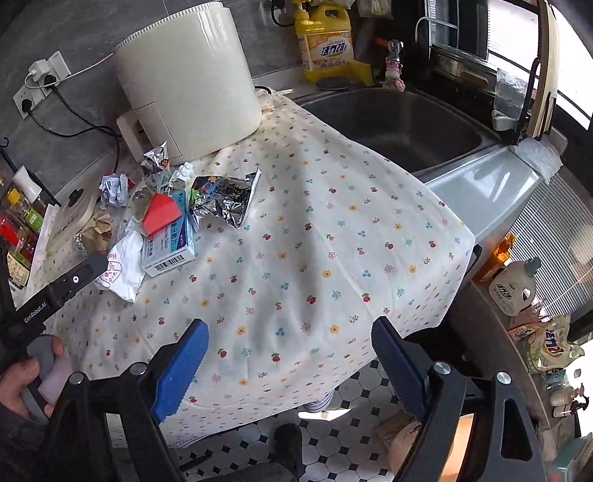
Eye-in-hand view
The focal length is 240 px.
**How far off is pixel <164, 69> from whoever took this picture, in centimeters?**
23 centimeters or so.

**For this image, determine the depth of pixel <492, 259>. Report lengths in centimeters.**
It's about 58 centimeters away.

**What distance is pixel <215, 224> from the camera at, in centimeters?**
It's about 27 centimeters away.

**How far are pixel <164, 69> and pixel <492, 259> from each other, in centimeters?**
I get 92 centimeters.

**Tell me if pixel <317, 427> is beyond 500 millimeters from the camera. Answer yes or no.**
Yes.

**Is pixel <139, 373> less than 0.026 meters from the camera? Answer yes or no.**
No.

